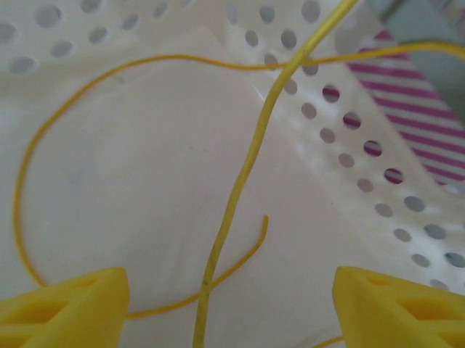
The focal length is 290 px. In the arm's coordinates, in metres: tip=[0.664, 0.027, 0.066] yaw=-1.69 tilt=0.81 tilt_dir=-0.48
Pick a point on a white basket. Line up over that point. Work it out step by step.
White basket: pixel (133, 174)
Going straight down, the gripper lands at: (203, 277)
Gap right in the picture: about -0.032 m
Gap up in the picture: about 0.043 m
Picture right, in the arm's axes = (cos(yaw), sin(yaw)) = (cos(-1.69), sin(-1.69)) = (-0.119, -0.993)
Picture up, in the arm's axes = (-sin(yaw), cos(yaw)) = (0.993, -0.119)
Move = gap right * picture right + gap up * picture up = -0.032 * (-0.119, -0.993) + 0.043 * (0.993, -0.119) = (0.047, 0.027) m
New position = tip + move = (0.664, 0.027) + (0.047, 0.027) = (0.711, 0.054) m
Distance to move = sqrt(0.047^2 + 0.027^2) = 0.054 m
Lined up before moving (within 0.02 m)? 0.054 >= 0.02, so no
